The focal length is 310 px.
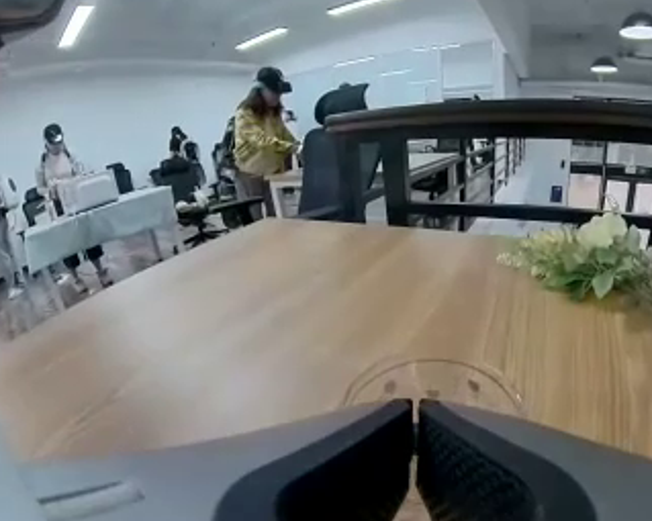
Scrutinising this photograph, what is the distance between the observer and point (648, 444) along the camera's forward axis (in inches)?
5.05

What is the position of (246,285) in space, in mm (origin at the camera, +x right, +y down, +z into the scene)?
(-136, 41, 544)

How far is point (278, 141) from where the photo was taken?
2.119 m

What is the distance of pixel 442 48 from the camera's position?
4.407 m

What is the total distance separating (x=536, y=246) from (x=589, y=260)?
0.256ft

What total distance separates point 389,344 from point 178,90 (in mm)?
7409

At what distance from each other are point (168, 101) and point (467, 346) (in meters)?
7.350

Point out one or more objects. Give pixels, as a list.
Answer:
- clear glass cup (454, 381)

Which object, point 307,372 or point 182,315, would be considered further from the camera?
point 182,315

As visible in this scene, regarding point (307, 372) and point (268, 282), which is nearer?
point (307, 372)

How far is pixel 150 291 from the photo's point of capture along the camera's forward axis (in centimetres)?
59.6

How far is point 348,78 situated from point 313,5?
166.7cm

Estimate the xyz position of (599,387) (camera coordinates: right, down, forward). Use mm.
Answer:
(233, 118, 191)

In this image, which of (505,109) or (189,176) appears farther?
(189,176)

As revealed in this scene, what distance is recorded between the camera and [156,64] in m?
5.415

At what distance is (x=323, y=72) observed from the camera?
581.8 centimetres

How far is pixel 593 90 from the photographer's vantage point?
164.98 inches

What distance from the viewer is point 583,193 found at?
556.9cm
